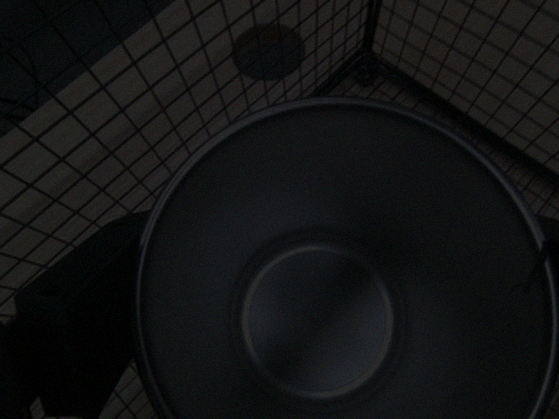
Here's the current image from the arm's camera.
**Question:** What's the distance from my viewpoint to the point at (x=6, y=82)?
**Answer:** 115.6cm, roughly.

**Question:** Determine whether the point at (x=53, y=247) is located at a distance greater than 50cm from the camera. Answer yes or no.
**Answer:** No

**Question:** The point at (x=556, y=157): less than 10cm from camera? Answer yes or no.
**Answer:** No

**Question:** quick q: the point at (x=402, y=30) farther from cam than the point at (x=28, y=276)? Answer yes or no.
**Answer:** Yes

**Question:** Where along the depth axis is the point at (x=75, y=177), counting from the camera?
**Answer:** About 23.5cm from the camera.

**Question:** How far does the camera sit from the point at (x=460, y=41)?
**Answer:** The depth is 25.1cm.

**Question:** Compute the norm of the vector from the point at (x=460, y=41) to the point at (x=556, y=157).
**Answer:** Straight line: 10.7cm.

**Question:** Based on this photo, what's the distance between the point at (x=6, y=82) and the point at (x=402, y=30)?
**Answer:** Close to 128.4cm.

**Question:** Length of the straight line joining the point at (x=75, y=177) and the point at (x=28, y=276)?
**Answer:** approx 6.1cm

